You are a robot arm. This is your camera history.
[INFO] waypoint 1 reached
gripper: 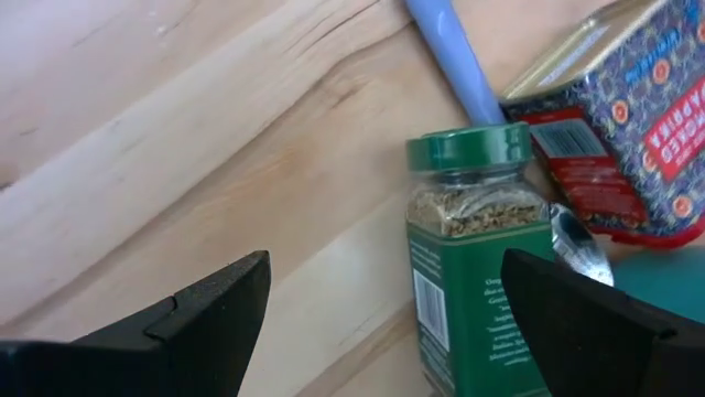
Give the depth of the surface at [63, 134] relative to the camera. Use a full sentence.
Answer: The camera is separated from the surface at [63, 134] by 12.6 cm.
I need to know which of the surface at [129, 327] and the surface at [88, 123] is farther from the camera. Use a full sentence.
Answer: Checking the surface at [129, 327] against the surface at [88, 123], the farther from the camera turns out to be the surface at [88, 123].
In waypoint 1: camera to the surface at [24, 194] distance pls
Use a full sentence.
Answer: From the lens, the surface at [24, 194] is about 12.5 cm away.
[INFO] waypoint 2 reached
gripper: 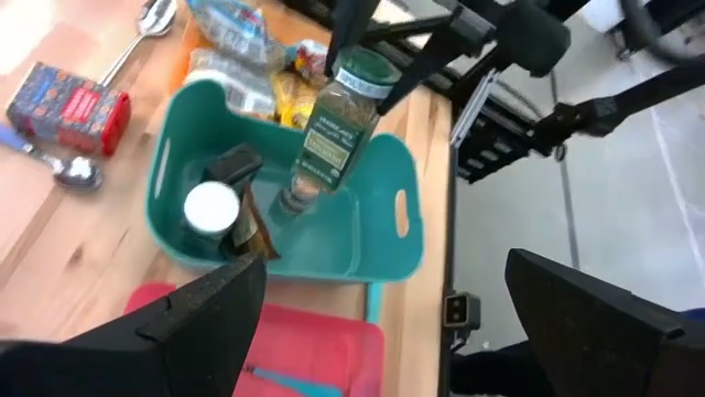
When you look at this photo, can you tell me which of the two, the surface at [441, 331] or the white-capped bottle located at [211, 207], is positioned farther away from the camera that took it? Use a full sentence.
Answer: Comparing how far the surface at [441, 331] and the white-capped bottle located at [211, 207] are from the camera, the farther is the surface at [441, 331].
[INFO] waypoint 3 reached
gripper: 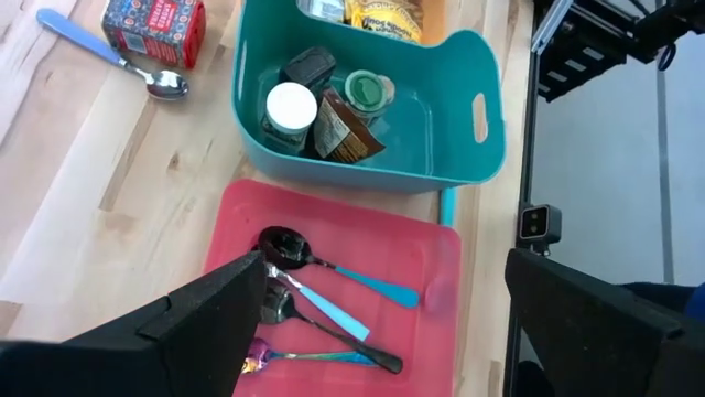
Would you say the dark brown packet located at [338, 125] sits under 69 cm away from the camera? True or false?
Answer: true
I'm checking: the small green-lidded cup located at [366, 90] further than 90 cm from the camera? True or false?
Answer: false
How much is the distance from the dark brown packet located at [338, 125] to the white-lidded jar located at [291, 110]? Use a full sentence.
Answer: From the dark brown packet located at [338, 125] to the white-lidded jar located at [291, 110] it is 4.7 cm.
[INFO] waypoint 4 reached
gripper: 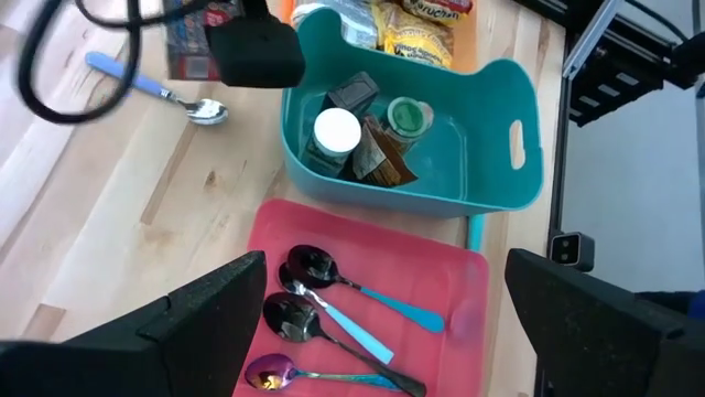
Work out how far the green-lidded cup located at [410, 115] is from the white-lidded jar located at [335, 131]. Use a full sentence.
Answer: The distance of the green-lidded cup located at [410, 115] from the white-lidded jar located at [335, 131] is about 8.2 cm.
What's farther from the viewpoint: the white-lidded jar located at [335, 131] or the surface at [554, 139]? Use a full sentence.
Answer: Measured from the camera, the farther of the white-lidded jar located at [335, 131] and the surface at [554, 139] is the surface at [554, 139].
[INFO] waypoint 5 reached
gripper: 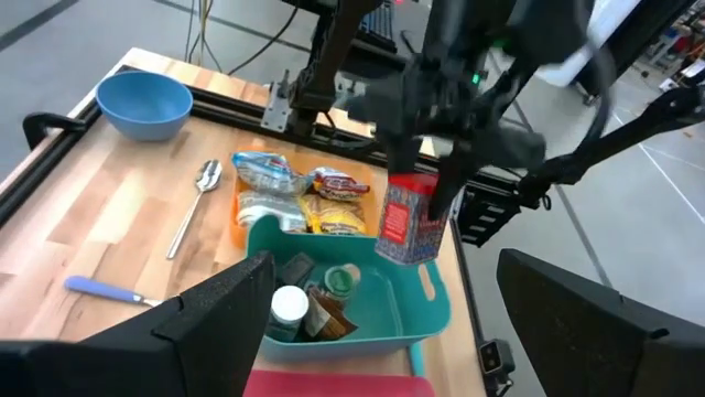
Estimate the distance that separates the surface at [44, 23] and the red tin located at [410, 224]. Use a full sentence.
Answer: The segment joining the surface at [44, 23] and the red tin located at [410, 224] has a length of 268.5 cm.
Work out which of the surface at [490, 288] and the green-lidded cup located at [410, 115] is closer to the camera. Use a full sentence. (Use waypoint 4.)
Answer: Comparing how far the surface at [490, 288] and the green-lidded cup located at [410, 115] are from the camera, the nearer is the green-lidded cup located at [410, 115].
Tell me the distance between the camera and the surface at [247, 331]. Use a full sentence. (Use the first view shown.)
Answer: The surface at [247, 331] appears at a camera distance of 8.9 cm.
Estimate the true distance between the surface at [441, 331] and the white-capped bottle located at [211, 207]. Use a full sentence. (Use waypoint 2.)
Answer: The distance separating the surface at [441, 331] and the white-capped bottle located at [211, 207] is roughly 36.8 cm.
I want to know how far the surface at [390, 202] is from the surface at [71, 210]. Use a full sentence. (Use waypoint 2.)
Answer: The surface at [390, 202] and the surface at [71, 210] sit about 35.1 cm from each other.
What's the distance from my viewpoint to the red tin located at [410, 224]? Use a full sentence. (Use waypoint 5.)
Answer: The red tin located at [410, 224] sits 33.8 cm from the camera.
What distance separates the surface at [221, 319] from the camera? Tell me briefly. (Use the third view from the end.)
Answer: The camera depth at the surface at [221, 319] is 7.7 cm.
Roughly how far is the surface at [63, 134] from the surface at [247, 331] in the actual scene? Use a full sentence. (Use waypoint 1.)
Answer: A straight line from the surface at [63, 134] to the surface at [247, 331] would be 10.2 cm long.
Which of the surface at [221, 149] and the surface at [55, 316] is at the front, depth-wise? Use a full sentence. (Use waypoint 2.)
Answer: Out of the surface at [221, 149] and the surface at [55, 316], closest to the camera is the surface at [55, 316].
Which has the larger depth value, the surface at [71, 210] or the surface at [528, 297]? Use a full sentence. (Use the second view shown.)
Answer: Of the surface at [71, 210] and the surface at [528, 297], the more distant from the viewpoint is the surface at [71, 210].
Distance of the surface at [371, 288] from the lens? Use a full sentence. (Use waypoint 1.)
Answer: The estimated depth of the surface at [371, 288] from the camera is 15.4 cm.
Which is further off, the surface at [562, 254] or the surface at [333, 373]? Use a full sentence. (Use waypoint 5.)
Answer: Measured from the camera, the farther of the surface at [562, 254] and the surface at [333, 373] is the surface at [562, 254].
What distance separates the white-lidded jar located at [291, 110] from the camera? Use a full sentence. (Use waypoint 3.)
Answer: By my estimate, the white-lidded jar located at [291, 110] is 31.4 cm from the camera.
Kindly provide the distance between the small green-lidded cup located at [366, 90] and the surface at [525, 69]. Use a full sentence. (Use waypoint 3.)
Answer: Measured point to point, the small green-lidded cup located at [366, 90] and the surface at [525, 69] are 37.9 cm apart.
